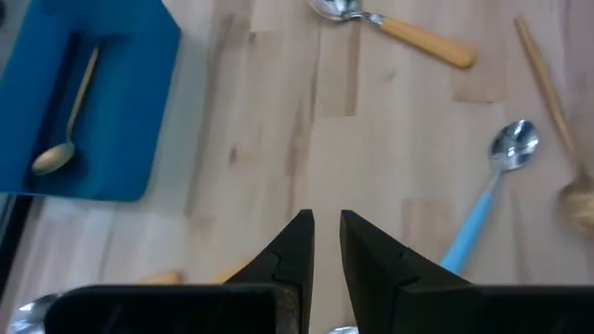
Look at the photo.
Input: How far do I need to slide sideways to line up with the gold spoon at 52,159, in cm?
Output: left 30.7 cm
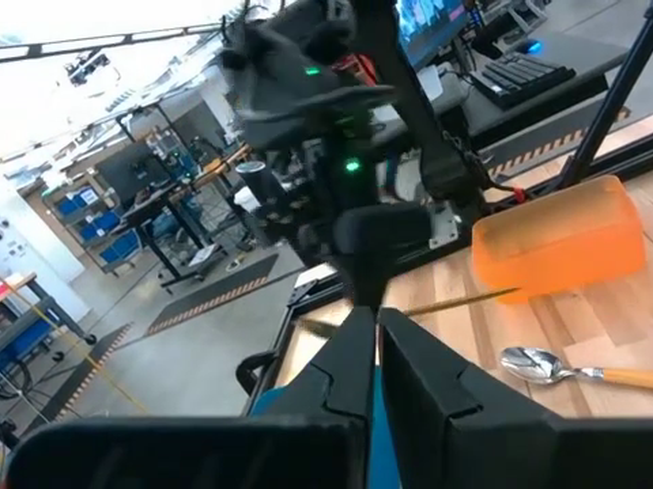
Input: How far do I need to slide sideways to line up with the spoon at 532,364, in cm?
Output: right 18.4 cm
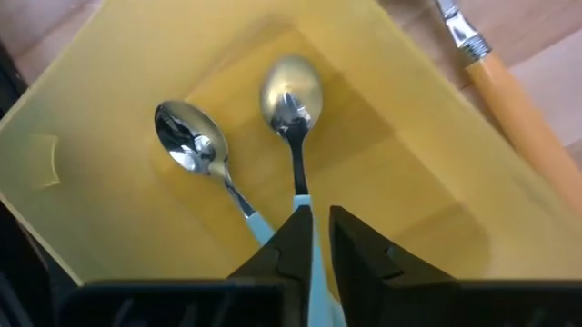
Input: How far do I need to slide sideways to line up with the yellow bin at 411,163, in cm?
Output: right 4.7 cm
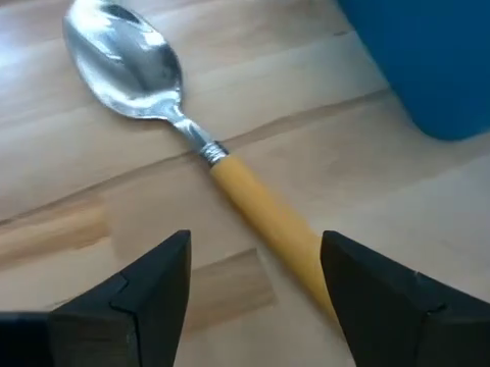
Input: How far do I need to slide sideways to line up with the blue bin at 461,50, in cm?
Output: right 7.8 cm
